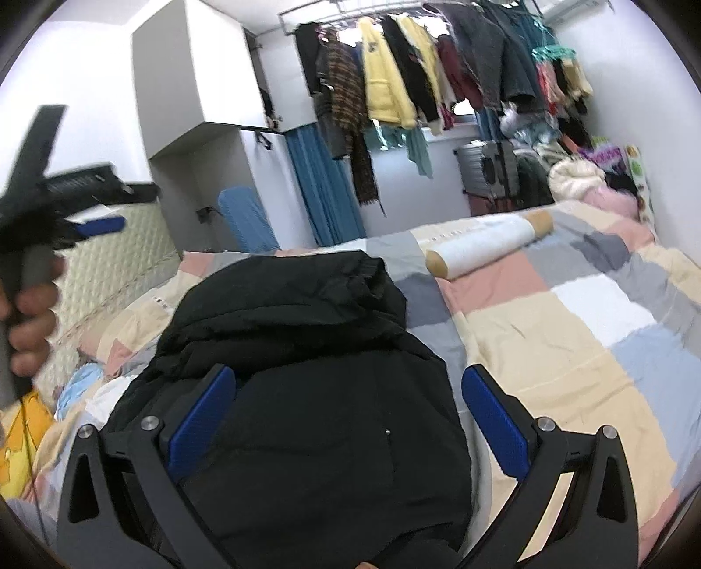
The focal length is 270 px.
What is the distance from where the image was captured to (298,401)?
0.299m

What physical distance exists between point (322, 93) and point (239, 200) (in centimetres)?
79.4

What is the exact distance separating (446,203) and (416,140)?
0.836 m

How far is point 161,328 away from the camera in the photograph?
0.741 meters

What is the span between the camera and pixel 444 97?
1.208 metres

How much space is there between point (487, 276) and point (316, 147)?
196.8 centimetres

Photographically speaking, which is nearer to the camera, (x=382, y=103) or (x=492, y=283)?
(x=492, y=283)

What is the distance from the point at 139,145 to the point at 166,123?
0.257 metres

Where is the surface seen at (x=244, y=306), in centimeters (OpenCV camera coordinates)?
(-15.3, 2.6, 38.7)

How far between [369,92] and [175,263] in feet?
4.403

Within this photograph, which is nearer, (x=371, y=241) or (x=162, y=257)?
(x=371, y=241)

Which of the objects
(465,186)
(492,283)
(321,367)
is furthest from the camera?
(465,186)

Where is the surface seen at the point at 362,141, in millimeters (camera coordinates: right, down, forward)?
(91, -820, 1341)

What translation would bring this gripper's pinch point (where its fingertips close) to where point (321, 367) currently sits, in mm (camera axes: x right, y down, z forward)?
(-35, 69, 223)

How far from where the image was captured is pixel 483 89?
104.4 cm

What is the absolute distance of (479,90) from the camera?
118.7cm

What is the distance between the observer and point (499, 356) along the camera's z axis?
318 millimetres

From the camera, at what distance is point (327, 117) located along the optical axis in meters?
1.459

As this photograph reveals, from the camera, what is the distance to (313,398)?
299mm

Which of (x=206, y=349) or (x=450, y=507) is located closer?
(x=450, y=507)

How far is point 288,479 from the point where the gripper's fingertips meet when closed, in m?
0.159

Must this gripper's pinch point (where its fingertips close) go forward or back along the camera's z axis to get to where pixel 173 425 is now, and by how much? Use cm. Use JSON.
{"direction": "back", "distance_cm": 6.4}

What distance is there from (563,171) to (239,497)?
6.672 feet

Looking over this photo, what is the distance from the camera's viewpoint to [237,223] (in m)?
1.206

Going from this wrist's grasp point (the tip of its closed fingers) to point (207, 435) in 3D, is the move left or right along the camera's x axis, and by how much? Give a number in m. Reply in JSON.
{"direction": "left", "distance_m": 0.053}

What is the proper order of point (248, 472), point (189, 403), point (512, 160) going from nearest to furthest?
1. point (189, 403)
2. point (248, 472)
3. point (512, 160)

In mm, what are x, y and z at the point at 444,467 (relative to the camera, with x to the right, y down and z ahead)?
(83, 152, 181)
